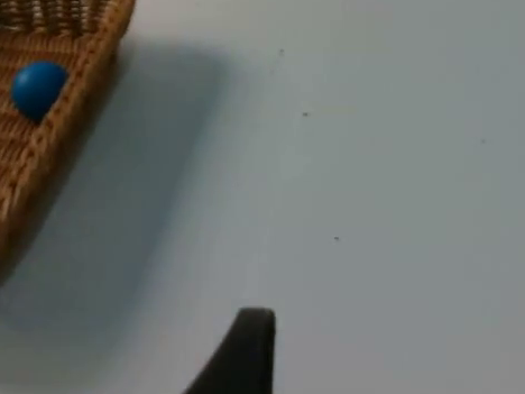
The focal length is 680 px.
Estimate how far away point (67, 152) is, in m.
0.51
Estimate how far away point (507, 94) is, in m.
0.55
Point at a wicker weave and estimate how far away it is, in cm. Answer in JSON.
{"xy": [17, 9], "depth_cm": 57.7}
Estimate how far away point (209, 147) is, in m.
0.51
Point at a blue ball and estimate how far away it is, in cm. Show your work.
Pixel: (37, 84)
Opposite edges: (22, 114), (48, 62)
Size in the image = √((48 - 22)² + (114 - 62)²) = 58 px
Real size ≈ 4.2 cm
Depth = focal length × real size / size in the image = 680 × 4.2 / 58 = 49.2 cm
